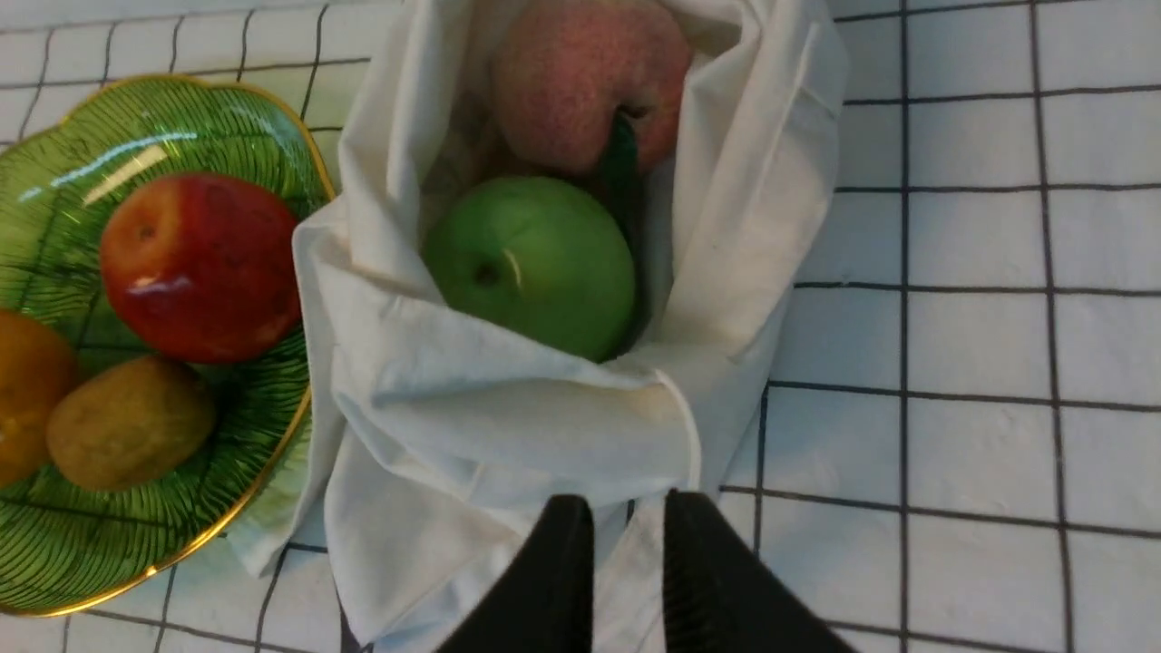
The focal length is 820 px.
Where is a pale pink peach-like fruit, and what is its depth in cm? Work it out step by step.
Location: (581, 82)
Endpoints: (489, 87), (683, 87)
Size in pixels = 683 − 489 = 194 px
True size ≈ 7.4 cm
Depth = focal length × true size ÷ size in pixels = 820 × 7.4 ÷ 194 = 31.3 cm
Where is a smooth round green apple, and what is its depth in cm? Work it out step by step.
Location: (531, 264)
Endpoints: (441, 218), (635, 294)
Size in pixels = √((635 − 441)² + (294 − 218)²) = 208 px
True size ≈ 7.4 cm
Depth = focal length × true size ÷ size in pixels = 820 × 7.4 ÷ 208 = 29.2 cm
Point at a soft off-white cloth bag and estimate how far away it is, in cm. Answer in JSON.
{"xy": [509, 425], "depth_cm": 25.3}
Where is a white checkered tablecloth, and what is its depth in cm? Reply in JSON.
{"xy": [980, 345], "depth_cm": 30.2}
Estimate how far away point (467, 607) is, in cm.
31.3
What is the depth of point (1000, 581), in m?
0.275
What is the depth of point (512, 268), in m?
0.275
